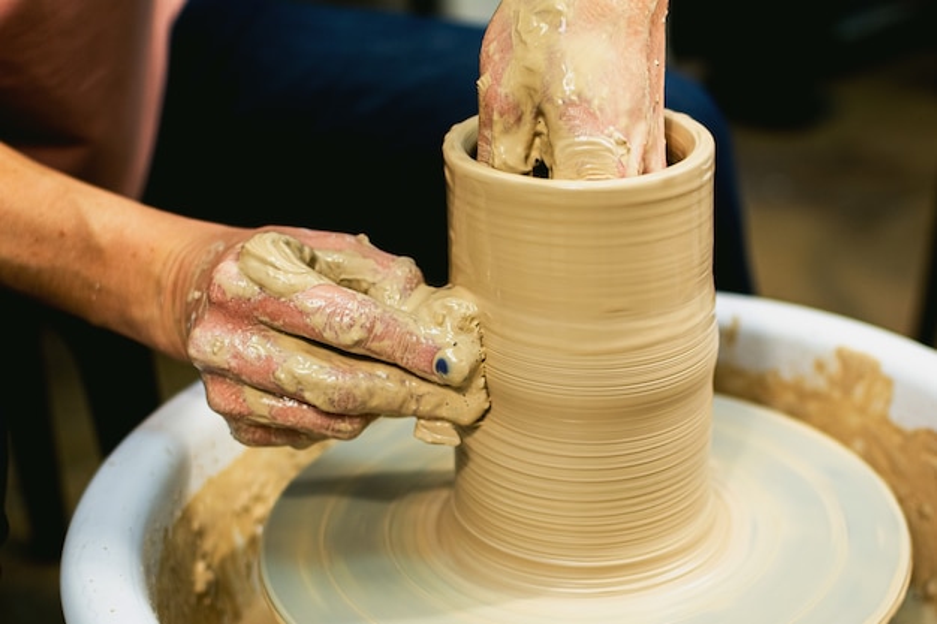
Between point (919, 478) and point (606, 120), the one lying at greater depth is point (919, 478).
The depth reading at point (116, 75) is 108 centimetres.
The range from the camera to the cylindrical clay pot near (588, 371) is 81 centimetres.
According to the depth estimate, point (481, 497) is 87 centimetres from the camera.
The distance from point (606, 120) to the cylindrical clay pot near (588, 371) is 11 centimetres.
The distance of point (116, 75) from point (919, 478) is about 52 centimetres.
